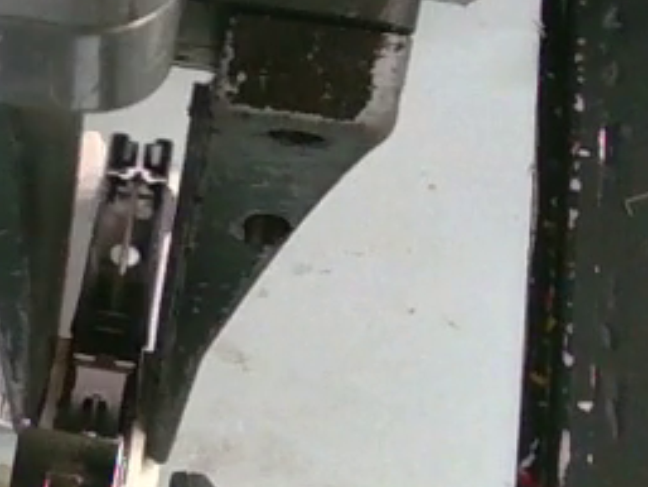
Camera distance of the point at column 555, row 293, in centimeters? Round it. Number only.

42

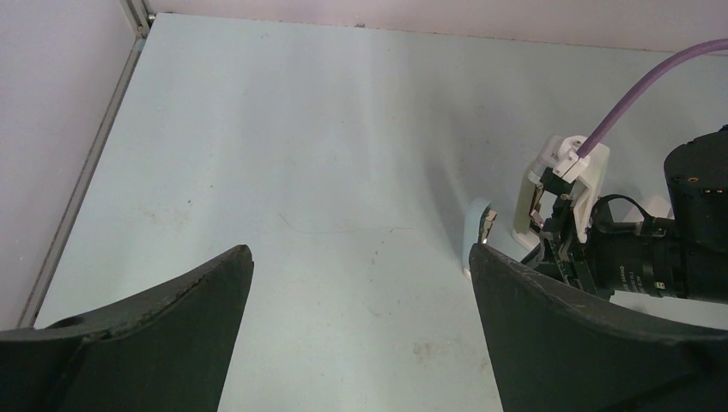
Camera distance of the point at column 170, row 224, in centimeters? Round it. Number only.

43

